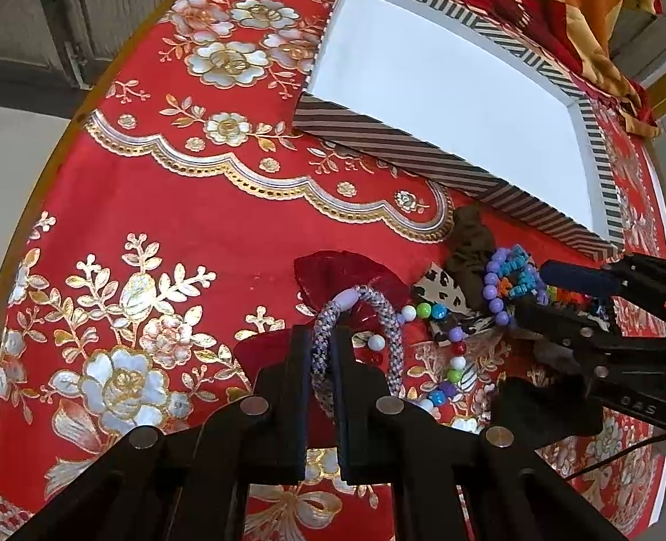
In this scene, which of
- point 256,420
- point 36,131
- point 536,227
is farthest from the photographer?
point 36,131

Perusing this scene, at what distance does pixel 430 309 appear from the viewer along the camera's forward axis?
0.21m

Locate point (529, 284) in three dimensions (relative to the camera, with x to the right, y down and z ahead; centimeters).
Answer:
(13.3, 1.1, 21.6)

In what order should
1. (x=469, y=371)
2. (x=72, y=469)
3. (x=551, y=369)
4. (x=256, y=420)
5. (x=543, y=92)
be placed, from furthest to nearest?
1. (x=543, y=92)
2. (x=551, y=369)
3. (x=469, y=371)
4. (x=72, y=469)
5. (x=256, y=420)

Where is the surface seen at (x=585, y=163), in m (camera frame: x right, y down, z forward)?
(0.303, -0.122, 0.333)

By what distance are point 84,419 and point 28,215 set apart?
12.6 cm

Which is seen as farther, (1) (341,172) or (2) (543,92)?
(2) (543,92)

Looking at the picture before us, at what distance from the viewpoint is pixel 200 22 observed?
226mm

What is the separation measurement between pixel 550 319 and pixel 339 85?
0.723ft

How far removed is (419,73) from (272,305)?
243 millimetres

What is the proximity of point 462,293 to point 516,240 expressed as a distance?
0.09 meters

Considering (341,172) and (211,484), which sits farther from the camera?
(341,172)

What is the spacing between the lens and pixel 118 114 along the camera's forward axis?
0.18 meters

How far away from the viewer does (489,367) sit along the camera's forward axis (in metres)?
0.23

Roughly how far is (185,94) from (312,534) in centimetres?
29.7

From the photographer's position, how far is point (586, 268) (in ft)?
0.64

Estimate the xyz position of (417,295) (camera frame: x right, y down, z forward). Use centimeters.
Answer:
(5.2, 1.5, 21.5)

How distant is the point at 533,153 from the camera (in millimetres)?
304

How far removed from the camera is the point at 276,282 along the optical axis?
0.659ft

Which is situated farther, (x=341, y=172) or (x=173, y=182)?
(x=341, y=172)

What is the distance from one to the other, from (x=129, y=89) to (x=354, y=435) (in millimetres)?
240

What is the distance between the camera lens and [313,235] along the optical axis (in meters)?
0.21

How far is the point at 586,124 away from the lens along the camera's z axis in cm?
33.5
